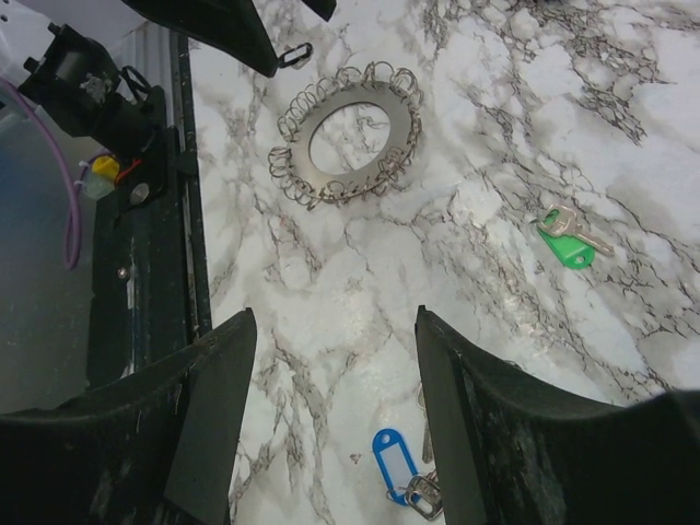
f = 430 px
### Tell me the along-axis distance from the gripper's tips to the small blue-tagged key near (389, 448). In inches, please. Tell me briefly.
0.4 inches more.

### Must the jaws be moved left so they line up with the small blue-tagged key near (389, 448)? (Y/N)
N

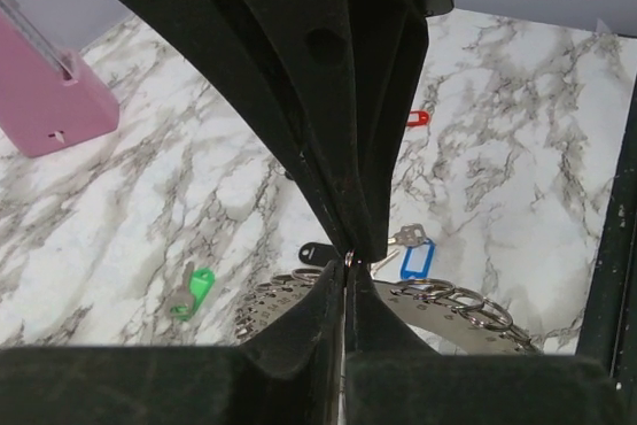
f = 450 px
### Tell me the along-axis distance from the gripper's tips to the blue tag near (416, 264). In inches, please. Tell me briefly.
5.2 inches more.

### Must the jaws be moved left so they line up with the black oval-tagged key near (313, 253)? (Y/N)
Y

